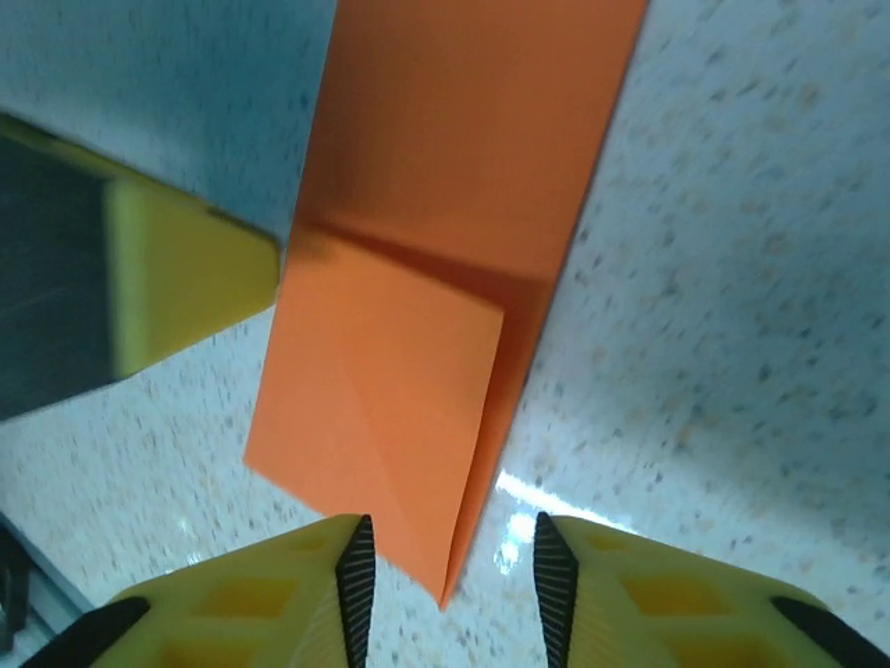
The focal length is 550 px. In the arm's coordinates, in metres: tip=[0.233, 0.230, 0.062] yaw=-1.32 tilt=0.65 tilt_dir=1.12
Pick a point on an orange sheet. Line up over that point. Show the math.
Orange sheet: at (465, 110)
Spot straight below the gripper: (562, 462)
Offset right in the picture ~ -0.027 m
Offset up in the picture ~ 0.094 m
Picture right, in the arm's axes = (cos(yaw), sin(yaw)) = (cos(-1.32), sin(-1.32)) = (0.248, -0.969)
Picture up, in the arm's axes = (-sin(yaw), cos(yaw)) = (0.969, 0.248)
Move = offset right * picture right + offset up * picture up = -0.027 * (0.248, -0.969) + 0.094 * (0.969, 0.248) = (0.084, 0.049) m
Goal = tip + move = (0.233, 0.230) + (0.084, 0.049) = (0.317, 0.279) m
Length of the move = sqrt(0.084**2 + 0.049**2) = 0.097 m
Lined up before the move (within 0.02 m)? 0.097 >= 0.02, so no
